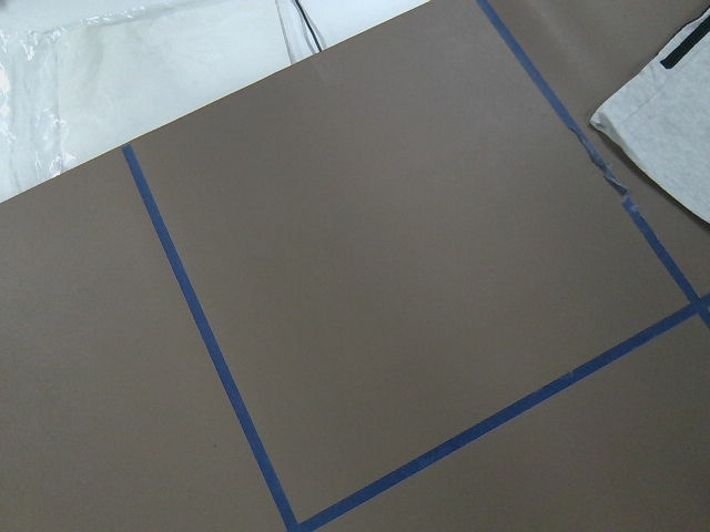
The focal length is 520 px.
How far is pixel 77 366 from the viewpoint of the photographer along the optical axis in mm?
469

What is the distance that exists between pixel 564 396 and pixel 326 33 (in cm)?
52.4

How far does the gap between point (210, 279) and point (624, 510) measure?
407 mm

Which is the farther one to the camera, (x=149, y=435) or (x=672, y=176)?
(x=672, y=176)

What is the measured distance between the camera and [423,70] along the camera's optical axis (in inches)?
21.04

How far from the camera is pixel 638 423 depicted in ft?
1.43

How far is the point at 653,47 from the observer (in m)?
0.53

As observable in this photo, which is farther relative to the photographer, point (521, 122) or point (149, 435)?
point (521, 122)

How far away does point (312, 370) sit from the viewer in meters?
0.46

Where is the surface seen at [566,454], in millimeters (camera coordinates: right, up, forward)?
(177, -156, 432)

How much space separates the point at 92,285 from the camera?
48.8 centimetres

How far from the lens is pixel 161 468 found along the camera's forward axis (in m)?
0.44

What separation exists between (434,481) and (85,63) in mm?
651

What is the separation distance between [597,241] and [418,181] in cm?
17.5

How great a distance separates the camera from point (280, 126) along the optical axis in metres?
0.52

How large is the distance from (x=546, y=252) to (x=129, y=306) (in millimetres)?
391

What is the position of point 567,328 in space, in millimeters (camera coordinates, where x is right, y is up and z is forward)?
(189, -53, 459)

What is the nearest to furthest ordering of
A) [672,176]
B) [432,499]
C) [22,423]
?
1. [432,499]
2. [22,423]
3. [672,176]

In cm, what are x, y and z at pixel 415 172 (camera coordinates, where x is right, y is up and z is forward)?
(5.9, 9.5, 50.5)

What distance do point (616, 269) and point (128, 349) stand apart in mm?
452

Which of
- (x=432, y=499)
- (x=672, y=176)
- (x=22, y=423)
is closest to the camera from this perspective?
(x=432, y=499)

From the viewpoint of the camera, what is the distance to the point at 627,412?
43.8cm

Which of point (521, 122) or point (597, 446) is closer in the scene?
point (597, 446)
